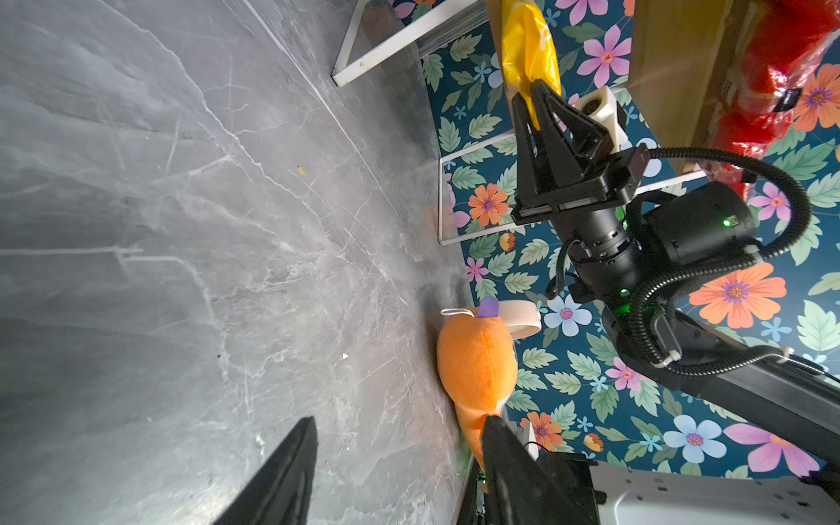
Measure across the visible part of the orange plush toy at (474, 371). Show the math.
Actual span ~ 9.2 cm
Edges: (437, 356), (513, 388)
Span in pixels = sqrt((513 - 437)**2 + (388 - 356)**2) = 82 px
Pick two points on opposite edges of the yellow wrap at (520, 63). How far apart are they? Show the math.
Actual span ~ 4.2 cm
Edges: (501, 66), (557, 59)
Span in pixels = sqrt((557 - 501)**2 + (66 - 59)**2) = 56 px
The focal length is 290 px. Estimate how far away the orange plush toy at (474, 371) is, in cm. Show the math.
Distance = focal length * actual span / span in pixels = 290 * 9.2 / 82 = 32.5 cm
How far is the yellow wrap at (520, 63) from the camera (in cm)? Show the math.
Distance = focal length * actual span / span in pixels = 290 * 4.2 / 56 = 21.8 cm
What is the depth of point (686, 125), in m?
0.33
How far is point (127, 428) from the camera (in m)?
0.11
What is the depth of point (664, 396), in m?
0.57
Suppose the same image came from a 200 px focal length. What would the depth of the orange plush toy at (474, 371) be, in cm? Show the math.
Distance = focal length * actual span / span in pixels = 200 * 9.2 / 82 = 22.4 cm
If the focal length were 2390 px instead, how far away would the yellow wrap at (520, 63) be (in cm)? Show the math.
Distance = focal length * actual span / span in pixels = 2390 * 4.2 / 56 = 179.2 cm
